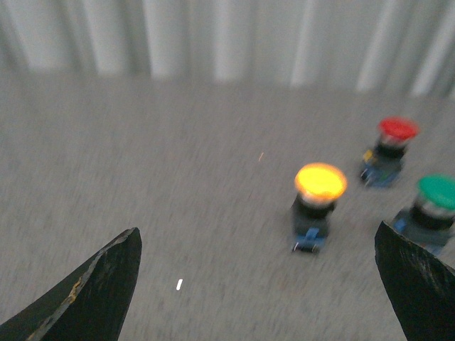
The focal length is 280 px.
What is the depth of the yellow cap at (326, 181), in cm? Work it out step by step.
Real size ≈ 3.9 cm
Endpoints: (295, 177), (346, 185)
Size in pixels = √((346 − 295)² + (185 − 177)²) = 52 px
Depth = focal length × real size / size in pixels = 280 × 3.9 / 52 = 21.0 cm
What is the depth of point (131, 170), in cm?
35.8
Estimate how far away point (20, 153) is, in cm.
39.0
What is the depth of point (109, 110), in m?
0.50
